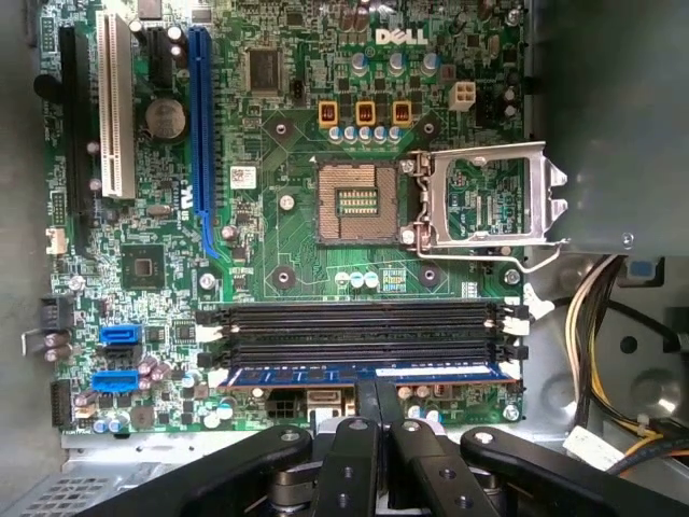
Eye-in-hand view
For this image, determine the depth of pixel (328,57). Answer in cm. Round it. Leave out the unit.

21

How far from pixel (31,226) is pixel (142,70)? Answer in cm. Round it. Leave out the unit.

9

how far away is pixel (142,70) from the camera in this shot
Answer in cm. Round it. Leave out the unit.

21

